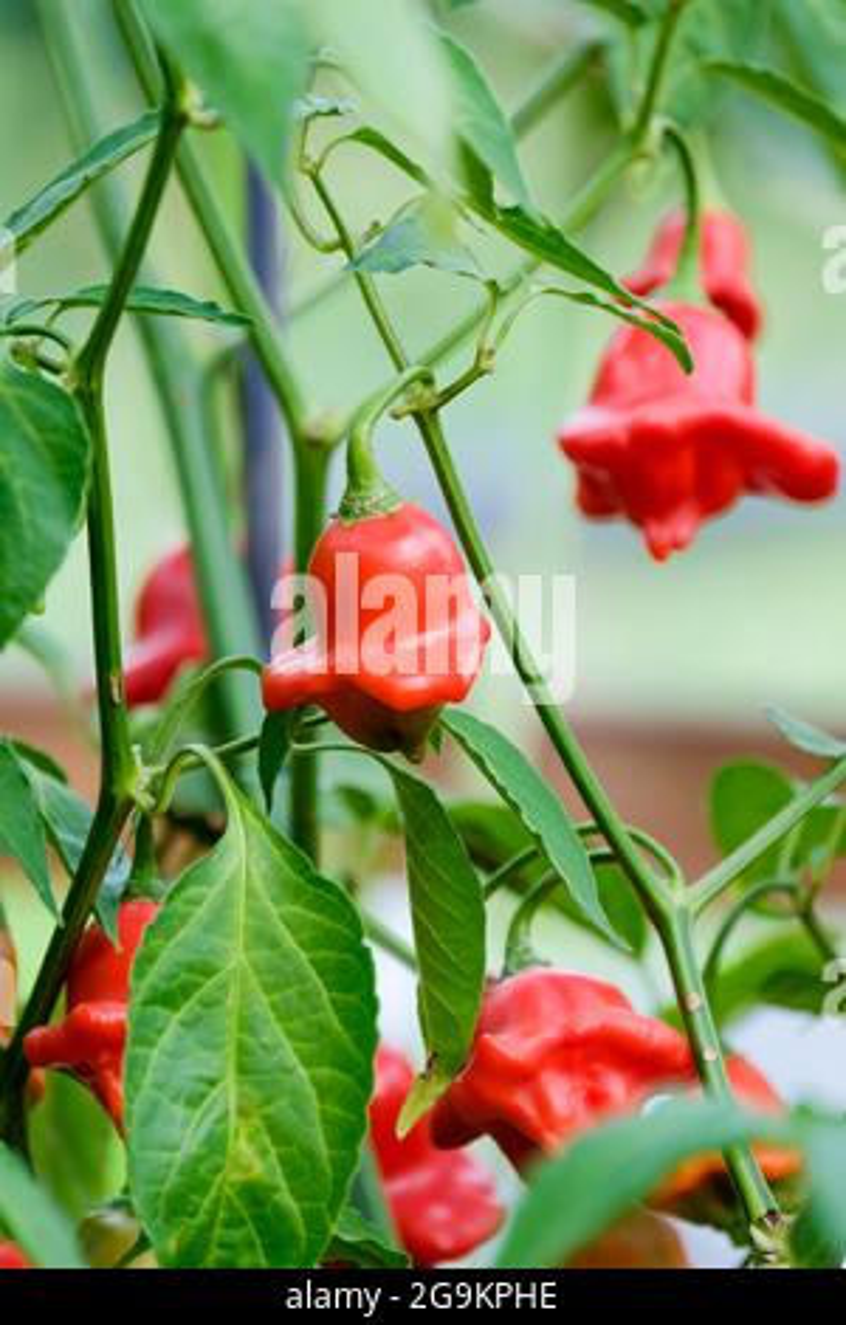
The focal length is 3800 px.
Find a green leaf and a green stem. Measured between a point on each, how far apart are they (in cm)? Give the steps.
Green leaf: pixel (246, 1055), depth ≈ 79.6 cm
Green stem: pixel (587, 790), depth ≈ 84.7 cm
Offset across the image ≈ 9.1 cm
Depth offset = 84.7 − 79.6 = 5.1 cm
Distance = √(offset across the image² + depth offset²) = √(9.1² + 5.1²) = 10.4 cm
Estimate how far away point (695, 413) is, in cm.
105.4
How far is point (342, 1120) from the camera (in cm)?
78.9
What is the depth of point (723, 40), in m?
1.12
